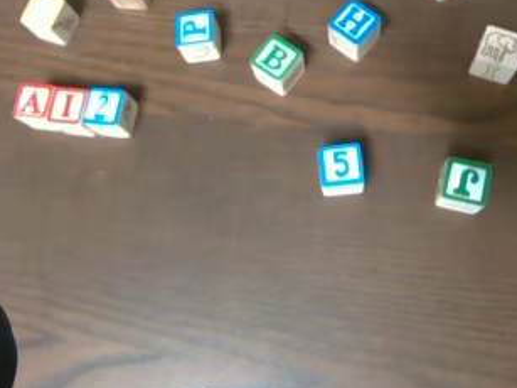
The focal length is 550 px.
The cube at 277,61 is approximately 3.7 centimetres in width.
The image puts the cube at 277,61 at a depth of 41.4 centimetres.
